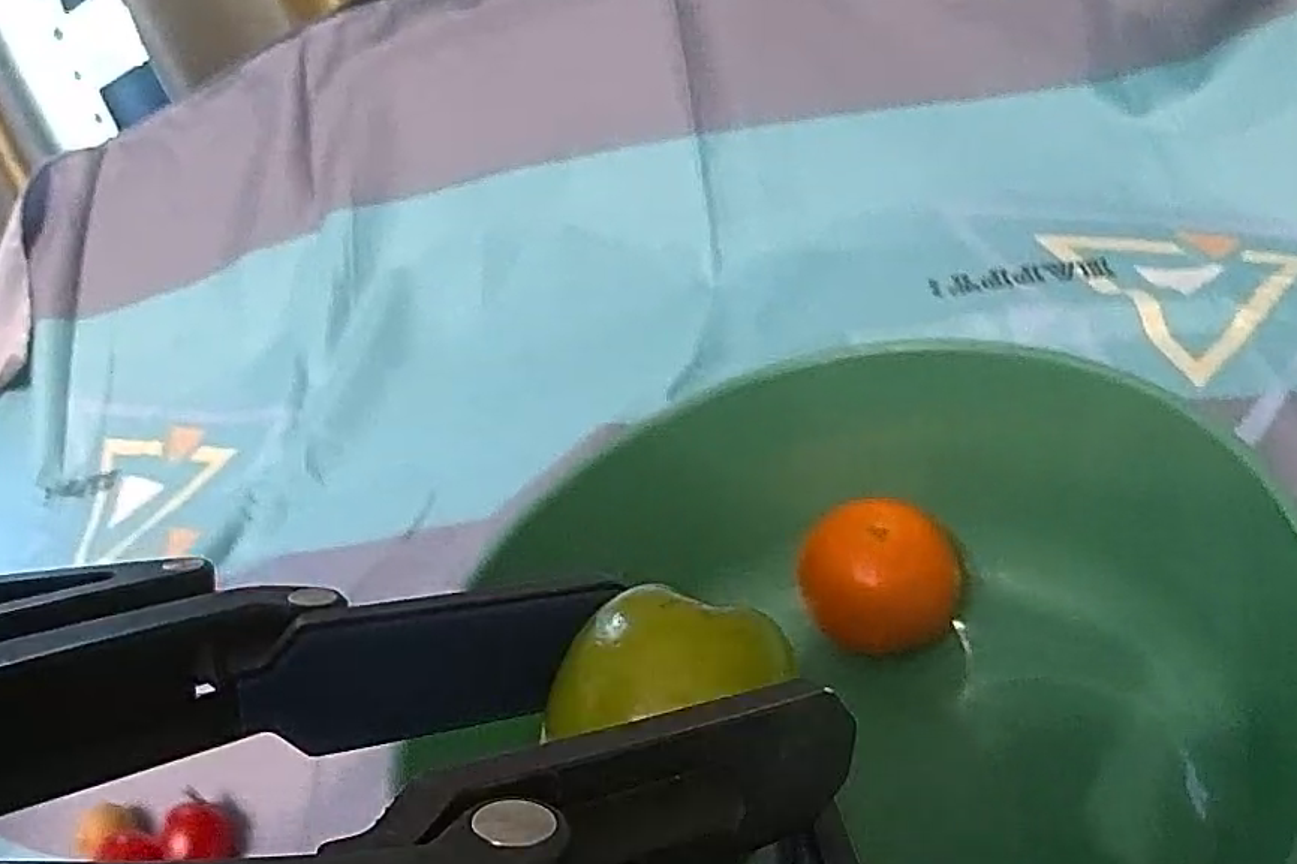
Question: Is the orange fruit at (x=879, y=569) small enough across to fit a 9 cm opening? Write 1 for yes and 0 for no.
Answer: 1

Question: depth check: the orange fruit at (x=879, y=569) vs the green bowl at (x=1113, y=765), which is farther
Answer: The orange fruit.

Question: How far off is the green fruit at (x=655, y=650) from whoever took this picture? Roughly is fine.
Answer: Around 11 cm.

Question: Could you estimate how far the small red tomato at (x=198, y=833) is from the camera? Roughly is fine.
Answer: Around 28 cm.

